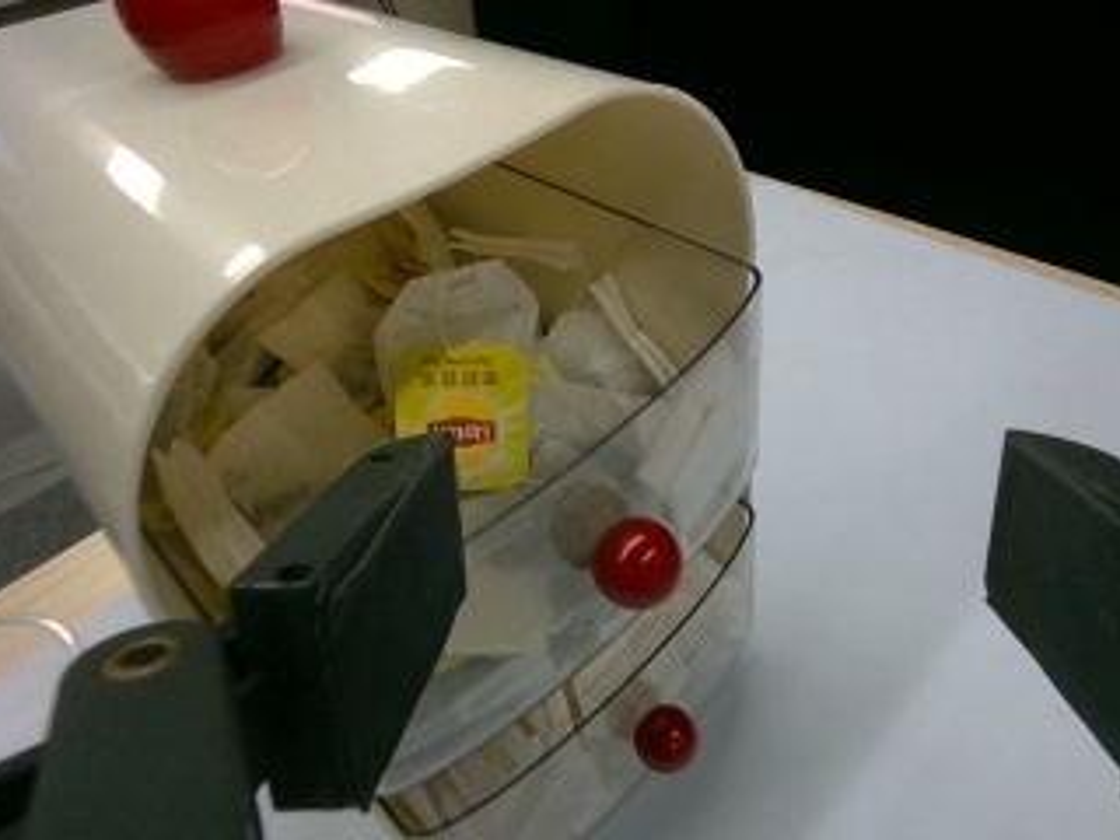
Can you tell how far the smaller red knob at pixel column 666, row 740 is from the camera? roughly 19.9 cm
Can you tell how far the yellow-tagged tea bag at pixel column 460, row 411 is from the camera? roughly 17.3 cm
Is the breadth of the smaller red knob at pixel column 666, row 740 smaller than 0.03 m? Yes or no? yes
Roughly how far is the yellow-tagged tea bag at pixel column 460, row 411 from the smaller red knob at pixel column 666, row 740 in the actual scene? roughly 10.2 cm
